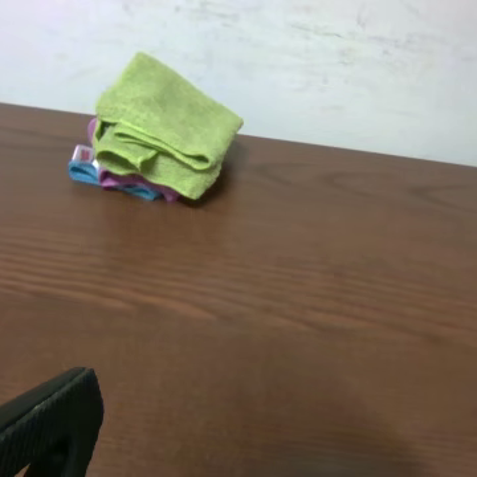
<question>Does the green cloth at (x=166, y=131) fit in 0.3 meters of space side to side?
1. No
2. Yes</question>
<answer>2</answer>
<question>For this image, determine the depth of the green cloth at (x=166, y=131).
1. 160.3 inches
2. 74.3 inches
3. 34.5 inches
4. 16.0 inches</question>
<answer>4</answer>
